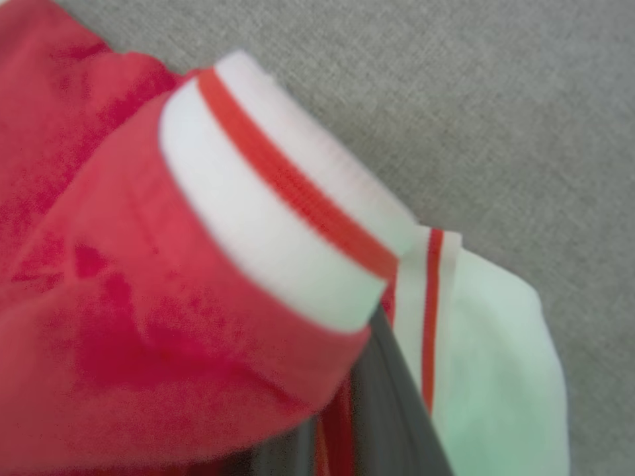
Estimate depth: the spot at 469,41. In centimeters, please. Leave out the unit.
9.9
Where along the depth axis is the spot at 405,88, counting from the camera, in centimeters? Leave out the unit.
9.7
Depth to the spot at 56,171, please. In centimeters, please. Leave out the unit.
8.8
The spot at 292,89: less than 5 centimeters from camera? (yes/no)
No.
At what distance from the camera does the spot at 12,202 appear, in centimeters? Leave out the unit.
8.7
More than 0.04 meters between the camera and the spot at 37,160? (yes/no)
Yes.
